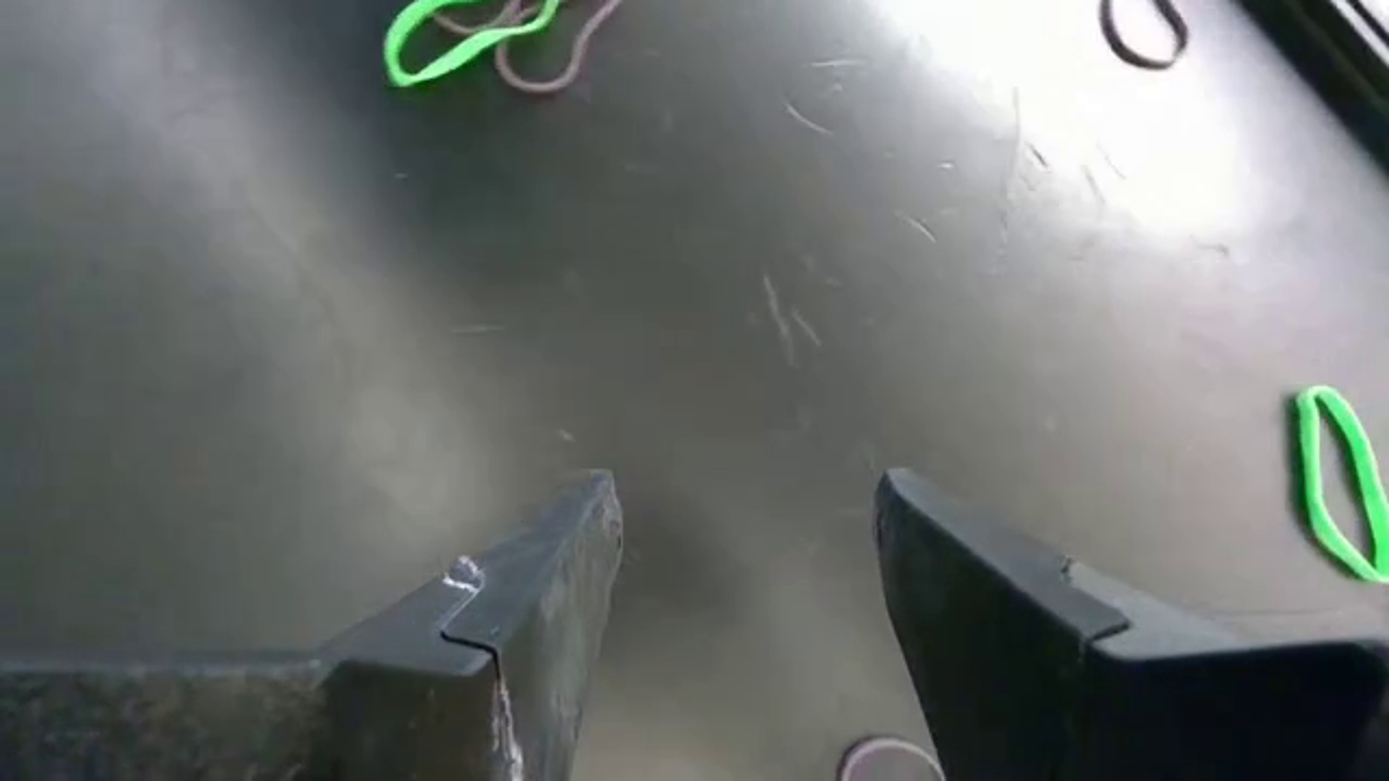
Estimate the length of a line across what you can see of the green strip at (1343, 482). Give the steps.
Actual size ≈ 7.5 cm
Edge pixels: (1330, 386), (1357, 575)
Size in pixels = √((1357 − 1330)² + (575 − 386)²) = 191 px
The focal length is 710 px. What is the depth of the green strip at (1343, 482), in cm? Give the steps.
Distance from the camera = focal length × actual size / size in pixels = 710 × 7.5 / 191 = 27.9 cm
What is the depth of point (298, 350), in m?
0.237
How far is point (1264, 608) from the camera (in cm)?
26.9
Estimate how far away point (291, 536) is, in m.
0.226
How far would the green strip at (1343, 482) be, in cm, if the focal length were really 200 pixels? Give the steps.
Distance from the camera = focal length × actual size / size in pixels = 200 × 7.5 / 191 = 7.9 cm
